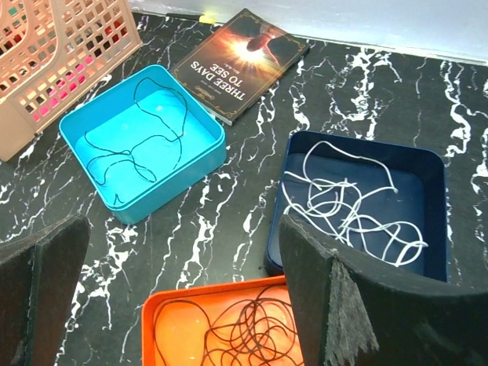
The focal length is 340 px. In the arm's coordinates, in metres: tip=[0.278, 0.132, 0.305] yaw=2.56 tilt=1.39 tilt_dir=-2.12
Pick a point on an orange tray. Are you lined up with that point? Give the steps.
Orange tray: at (236, 338)
Where the gripper would land if lowered straight down: (224, 316)
Offset right in the picture ≈ 0.012 m
Offset up in the picture ≈ -0.024 m
Picture right, in the arm's axes = (cos(yaw), sin(yaw)) = (cos(2.56), sin(2.56)) = (-0.836, 0.549)
Picture up, in the arm's axes = (-sin(yaw), cos(yaw)) = (-0.549, -0.836)
Move = offset right × picture right + offset up × picture up = 0.012 × (-0.836, 0.549) + (-0.024) × (-0.549, -0.836) = (0.003, 0.027) m
New position = tip + move = (0.278, 0.132) + (0.003, 0.027) = (0.281, 0.159) m
Length of the move = √(0.003² + 0.027²) = 0.027 m
Lined up (within 0.02 m)? 0.027 ≥ 0.02, so no
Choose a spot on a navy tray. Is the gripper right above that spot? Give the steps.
Navy tray: at (416, 205)
Where the gripper would land if lowered straight down: (224, 316)
Offset right in the picture ≈ 0.253 m
Offset up in the picture ≈ 0.125 m
Picture right, in the arm's axes = (cos(yaw), sin(yaw)) = (cos(2.56), sin(2.56)) = (-0.836, 0.549)
Picture up, in the arm's axes = (-sin(yaw), cos(yaw)) = (-0.549, -0.836)
Move = offset right × picture right + offset up × picture up = 0.253 × (-0.836, 0.549) + 0.125 × (-0.549, -0.836) = (-0.280, 0.034) m
New position = tip + move = (0.278, 0.132) + (-0.280, 0.034) = (-0.002, 0.166) m
Length of the move = √((-0.280)² + 0.034²) = 0.282 m
Lined up (within 0.02 m)? 0.282 ≥ 0.02, so no
